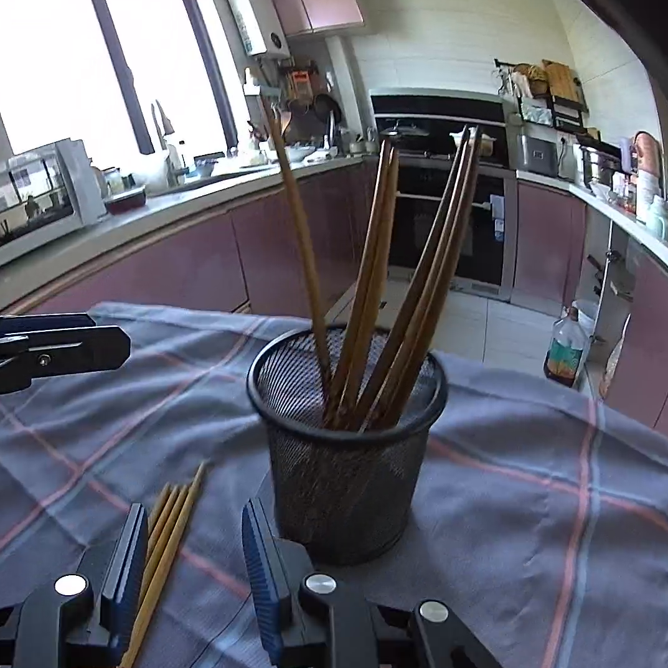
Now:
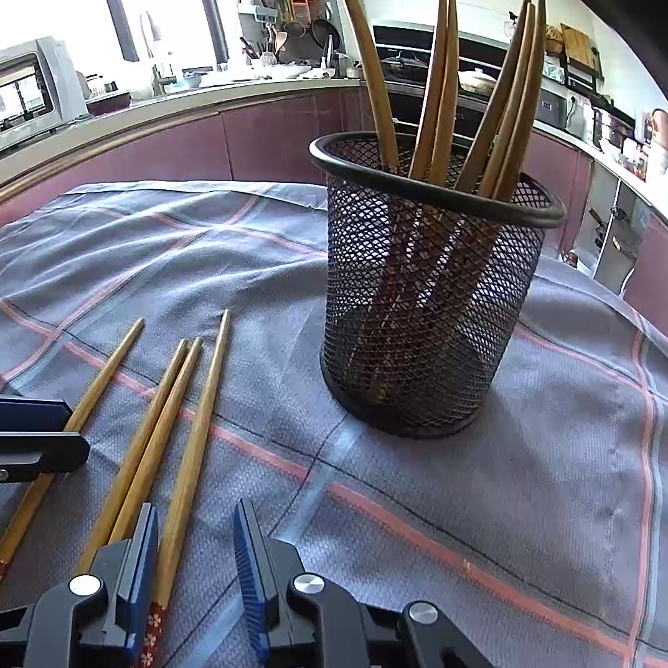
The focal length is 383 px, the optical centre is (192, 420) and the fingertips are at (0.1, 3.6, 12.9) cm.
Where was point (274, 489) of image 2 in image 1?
[227, 601]
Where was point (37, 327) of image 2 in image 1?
[65, 461]
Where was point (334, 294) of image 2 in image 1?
[273, 468]
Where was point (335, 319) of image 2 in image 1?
[280, 481]
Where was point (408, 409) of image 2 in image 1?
[329, 547]
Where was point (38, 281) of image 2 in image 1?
[65, 413]
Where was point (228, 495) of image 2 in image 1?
[191, 601]
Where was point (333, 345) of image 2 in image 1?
[278, 499]
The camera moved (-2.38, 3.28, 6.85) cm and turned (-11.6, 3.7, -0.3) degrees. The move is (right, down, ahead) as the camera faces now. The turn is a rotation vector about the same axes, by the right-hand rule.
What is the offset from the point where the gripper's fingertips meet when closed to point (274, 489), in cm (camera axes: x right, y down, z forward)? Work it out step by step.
In image 1: (227, 601)
Lens distortion: significant, but it mostly cancels in the depth
Without the rotation = (227, 601) rotated by (11.6, -3.7, 0.3) degrees = (200, 513)
Disparity in x = 200 - 274 = -74 px
Pixels from centre = 200 - 192 = 8 px
Depth = (focal length * move right - pixels from centre * move ahead) / disparity = (383 * (-2.38) - 8 * 6.85) / (-74) = (-911.54 - 54.8) / (-74) = -966.34 / (-74) = 13.1 cm
Right of the camera = (x - centre x) * depth / focal length = (274 - 192) * 13.1 / 383 = 2.8 cm
Down from the camera = (y - centre y) * depth / focal length = (489 - 420) * 13.1 / 383 = 2.4 cm
From the fingertips = (right, down, depth) - fingertips = (2.8, 2.4, 13.1) - (0.1, 3.6, 12.9) = (2.7, -1.2, 0.2) cm
If I closed now, would that point be between the fingertips? maybe
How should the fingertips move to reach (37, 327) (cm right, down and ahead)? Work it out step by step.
In image 1: (65, 461)
Lens distortion: too large to triangulate
Estimated depth ~ 23.0 cm
Right of the camera ~ -10.1 cm
Down from the camera ~ -6.1 cm
From the fingertips = (right, down, depth) - fingertips = (-10.1, -6.1, 23.0) - (0.1, 3.6, 12.9) = (-10.2, -9.7, 10.1) cm
If I closed now, would that point be between the fingertips? no
